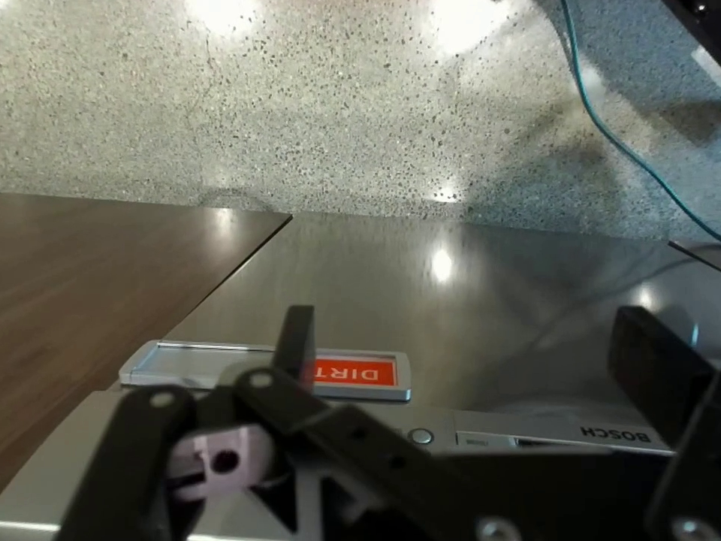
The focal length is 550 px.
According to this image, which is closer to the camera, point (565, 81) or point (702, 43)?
point (702, 43)

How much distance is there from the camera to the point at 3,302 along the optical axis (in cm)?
48.3

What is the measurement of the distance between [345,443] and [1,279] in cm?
56.8

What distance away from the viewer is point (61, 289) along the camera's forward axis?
0.52 meters

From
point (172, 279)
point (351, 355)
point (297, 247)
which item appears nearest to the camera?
point (351, 355)

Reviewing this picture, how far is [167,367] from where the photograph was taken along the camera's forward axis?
342 millimetres

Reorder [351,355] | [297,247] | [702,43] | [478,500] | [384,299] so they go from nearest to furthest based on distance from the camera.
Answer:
1. [478,500]
2. [351,355]
3. [384,299]
4. [297,247]
5. [702,43]

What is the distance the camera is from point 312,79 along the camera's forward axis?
0.94 meters

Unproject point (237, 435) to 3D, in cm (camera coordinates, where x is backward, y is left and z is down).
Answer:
(-11.2, 2.5, 3.4)

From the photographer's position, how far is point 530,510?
8.2 cm

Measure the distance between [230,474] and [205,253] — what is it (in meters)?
0.57

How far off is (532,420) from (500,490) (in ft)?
0.75

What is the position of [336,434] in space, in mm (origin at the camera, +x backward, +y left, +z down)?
(-91, 4, 27)

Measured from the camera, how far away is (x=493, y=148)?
0.94 m

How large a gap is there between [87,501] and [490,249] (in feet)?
2.33

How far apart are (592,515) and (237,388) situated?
0.07 metres

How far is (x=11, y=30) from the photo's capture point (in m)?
0.95

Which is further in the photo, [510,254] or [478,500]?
[510,254]

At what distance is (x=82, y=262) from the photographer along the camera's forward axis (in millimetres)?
599

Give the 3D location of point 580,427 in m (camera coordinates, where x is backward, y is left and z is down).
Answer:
(-0.290, -0.115, 0.083)

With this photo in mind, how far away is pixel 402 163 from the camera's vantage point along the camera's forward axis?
96.3 cm

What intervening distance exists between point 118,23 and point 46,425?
0.83 meters

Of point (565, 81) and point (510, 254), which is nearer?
point (510, 254)
